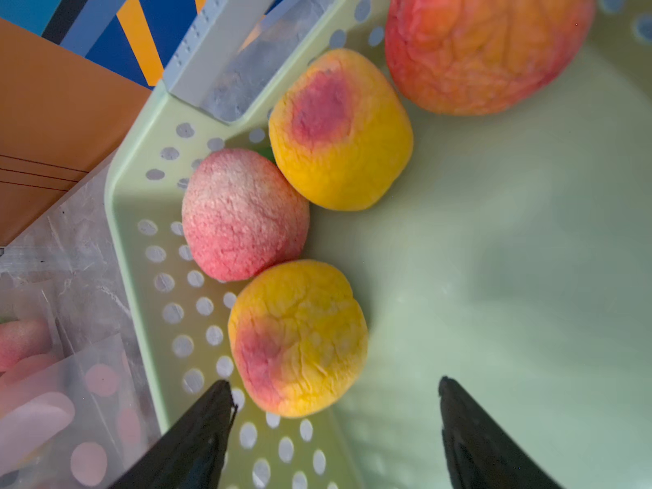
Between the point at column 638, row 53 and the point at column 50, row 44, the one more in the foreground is the point at column 638, row 53.
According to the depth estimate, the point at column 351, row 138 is 0.105 m from the camera.
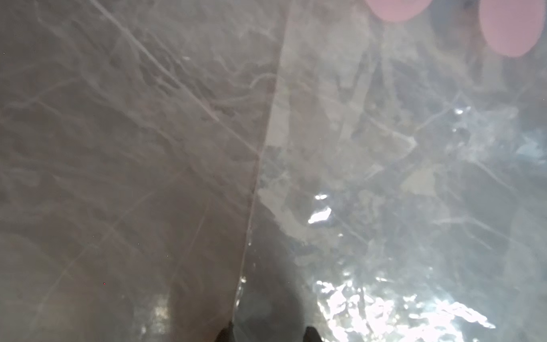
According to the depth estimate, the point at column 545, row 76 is 0.098 m from the camera.
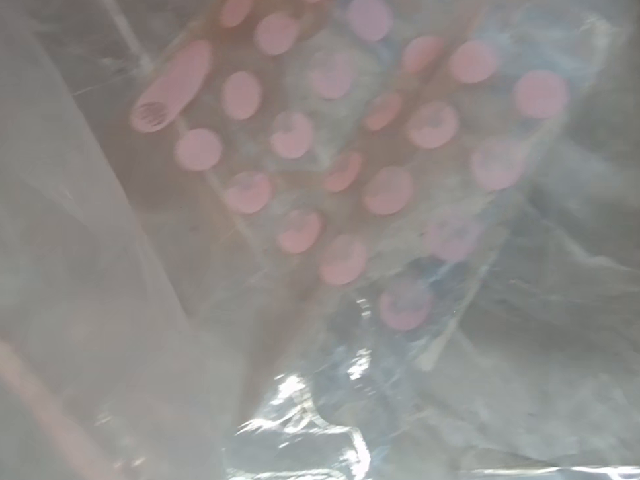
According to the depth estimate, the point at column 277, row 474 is 0.227 m from the camera.
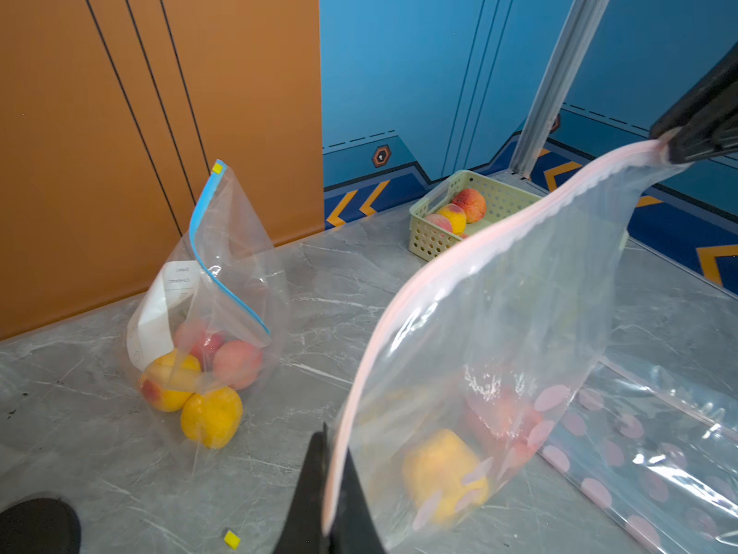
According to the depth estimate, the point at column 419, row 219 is 0.550 m from the camera.
